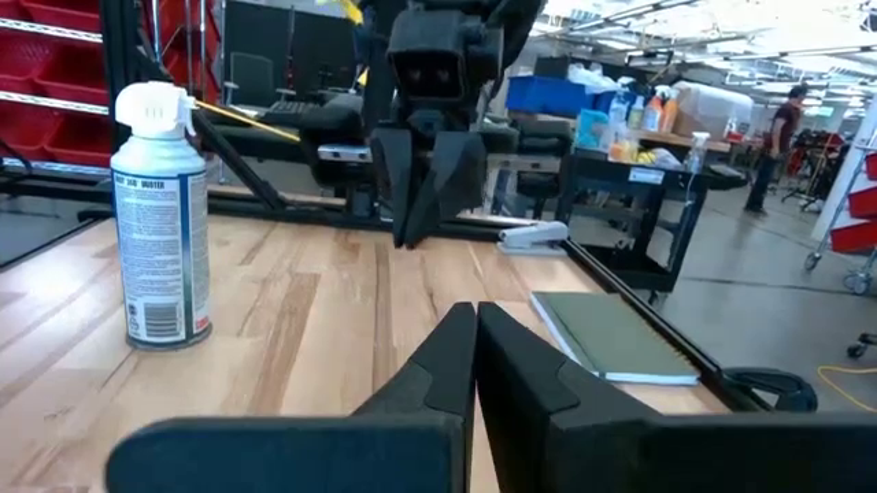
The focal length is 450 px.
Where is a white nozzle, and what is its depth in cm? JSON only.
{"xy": [154, 103], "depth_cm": 33.0}
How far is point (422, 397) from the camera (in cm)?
6.0
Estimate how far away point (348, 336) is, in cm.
44.2
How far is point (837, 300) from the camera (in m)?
3.196
